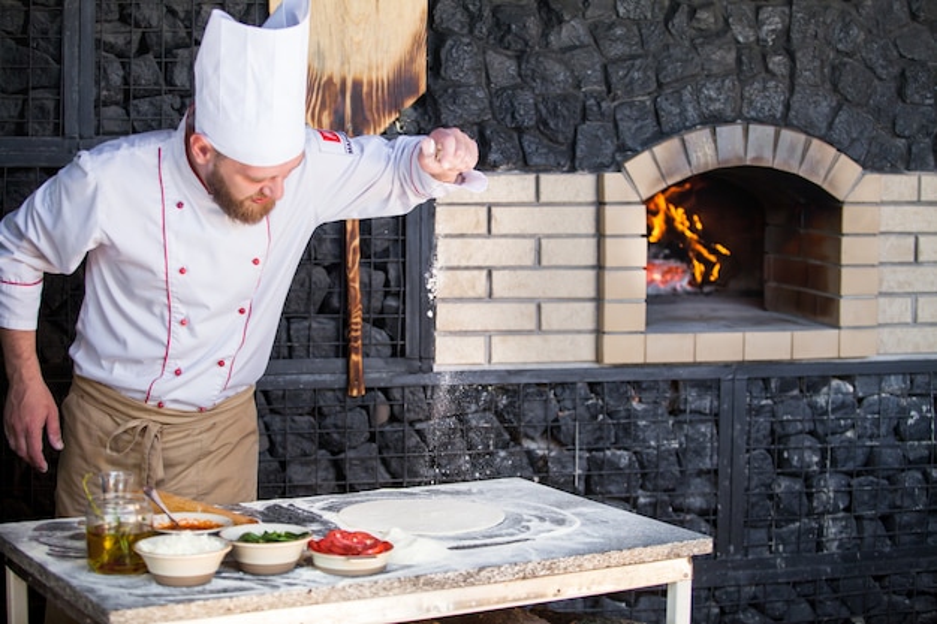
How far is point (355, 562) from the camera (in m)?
3.145
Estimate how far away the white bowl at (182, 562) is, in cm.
299.6
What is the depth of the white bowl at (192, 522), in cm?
334.1
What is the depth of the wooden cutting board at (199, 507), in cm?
356.4
